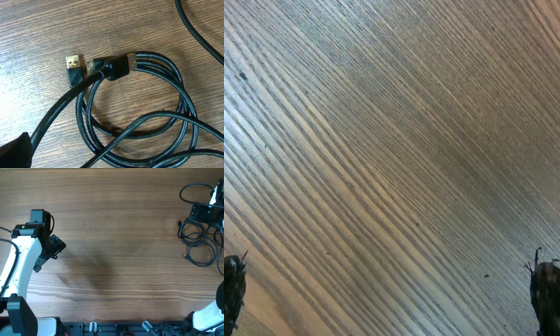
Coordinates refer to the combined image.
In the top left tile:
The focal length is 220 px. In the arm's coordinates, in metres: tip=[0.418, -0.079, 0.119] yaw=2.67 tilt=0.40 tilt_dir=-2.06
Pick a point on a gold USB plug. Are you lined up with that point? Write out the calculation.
Gold USB plug: pixel (75, 69)
Going straight down, the gripper lands at: (140, 98)
Error right in the picture ≈ -0.063 m
Error up in the picture ≈ 0.029 m
Picture right, in the arm's axes = (cos(yaw), sin(yaw)) = (cos(2.67), sin(2.67)) = (-0.891, 0.454)
Picture up, in the arm's axes = (-sin(yaw), cos(yaw)) = (-0.454, -0.891)
Move = error right × picture right + error up × picture up = -0.063 × (-0.891, 0.454) + 0.029 × (-0.454, -0.891) = (0.043, -0.054) m
Goal = tip + move = (0.418, -0.079) + (0.043, -0.054) = (0.461, -0.133) m
Distance to move = √(0.043² + (-0.054)²) = 0.069 m
Lined up (within 0.02 m)? 0.069 ≥ 0.02, so no
